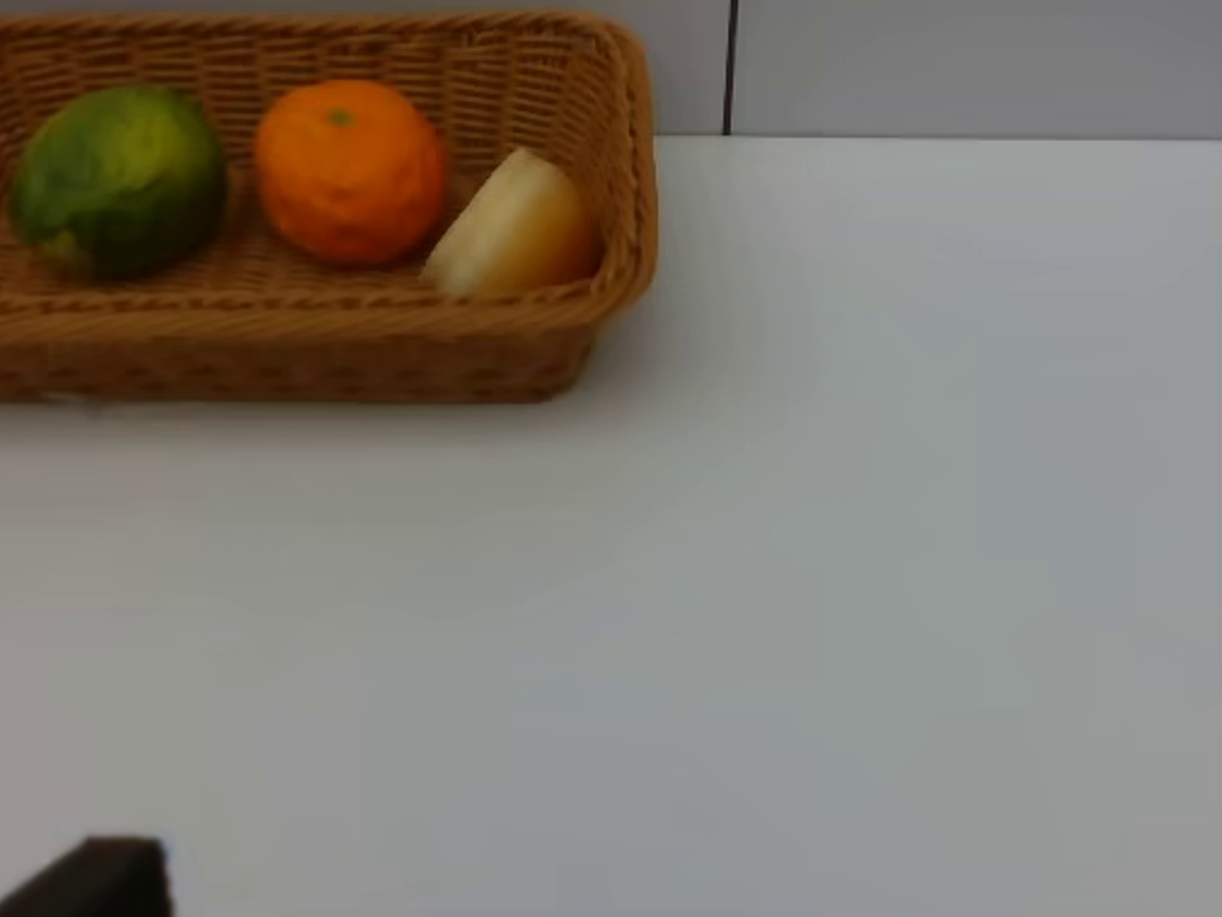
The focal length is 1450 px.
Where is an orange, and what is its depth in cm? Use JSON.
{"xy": [354, 163], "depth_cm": 54.5}
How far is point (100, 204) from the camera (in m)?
0.525
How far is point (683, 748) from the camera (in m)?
0.445
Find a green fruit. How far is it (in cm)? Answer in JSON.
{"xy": [122, 175], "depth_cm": 52.7}
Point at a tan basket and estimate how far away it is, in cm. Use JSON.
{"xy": [250, 320], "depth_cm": 47.5}
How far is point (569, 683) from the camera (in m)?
0.462
